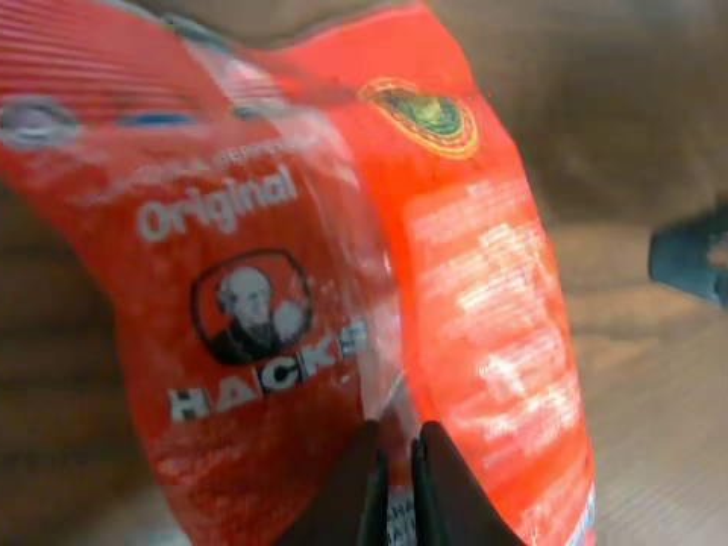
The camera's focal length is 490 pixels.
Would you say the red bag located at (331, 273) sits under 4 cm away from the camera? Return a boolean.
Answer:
false
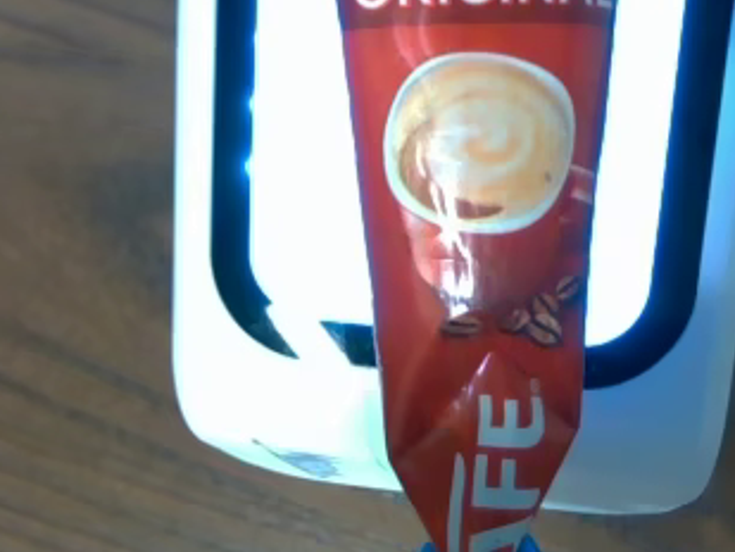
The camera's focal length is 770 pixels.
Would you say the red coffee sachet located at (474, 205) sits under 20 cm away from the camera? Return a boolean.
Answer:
true
